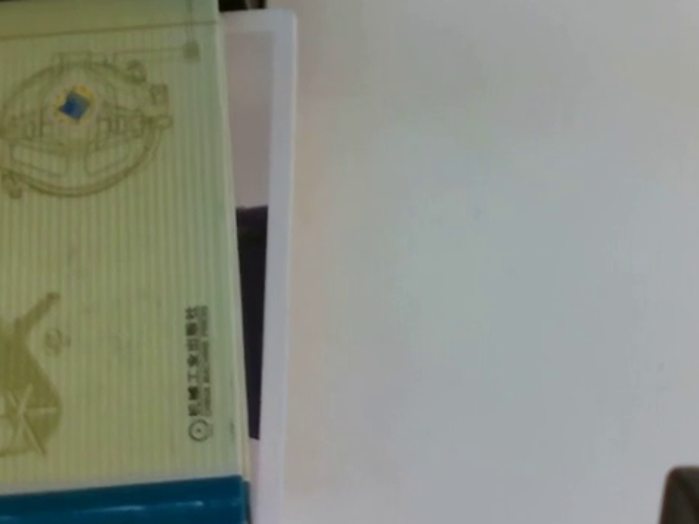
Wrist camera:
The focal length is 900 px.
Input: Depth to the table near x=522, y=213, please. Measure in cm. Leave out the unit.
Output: 36.6
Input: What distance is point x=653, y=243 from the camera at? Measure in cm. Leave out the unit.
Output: 35.9
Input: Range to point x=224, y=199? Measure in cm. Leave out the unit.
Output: 30.1
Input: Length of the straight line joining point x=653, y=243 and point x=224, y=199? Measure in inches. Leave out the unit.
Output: 6.8
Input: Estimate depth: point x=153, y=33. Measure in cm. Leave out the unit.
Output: 32.2
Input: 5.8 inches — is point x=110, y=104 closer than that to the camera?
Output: no
